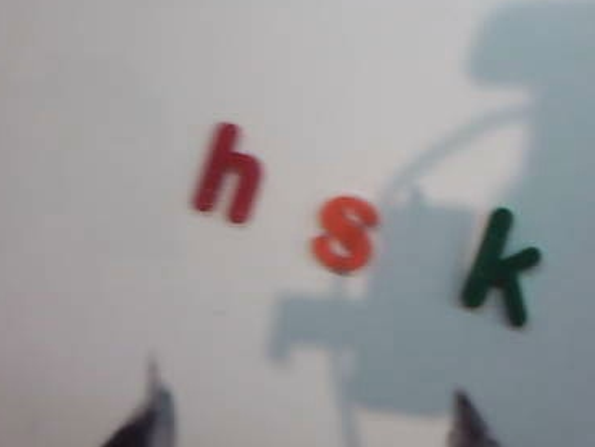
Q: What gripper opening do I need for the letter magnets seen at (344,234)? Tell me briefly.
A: Probably around 0.7 in.
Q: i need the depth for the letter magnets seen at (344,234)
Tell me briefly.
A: Looks like 9.5 in.
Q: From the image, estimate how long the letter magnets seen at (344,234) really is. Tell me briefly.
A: Somewhere around 1.0 in.
